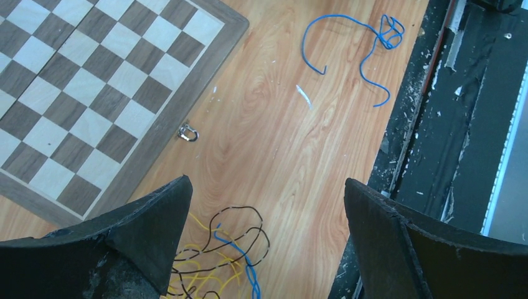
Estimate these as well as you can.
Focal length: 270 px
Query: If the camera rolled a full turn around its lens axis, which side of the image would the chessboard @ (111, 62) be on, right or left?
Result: left
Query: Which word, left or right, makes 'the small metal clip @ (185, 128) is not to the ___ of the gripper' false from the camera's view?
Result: left
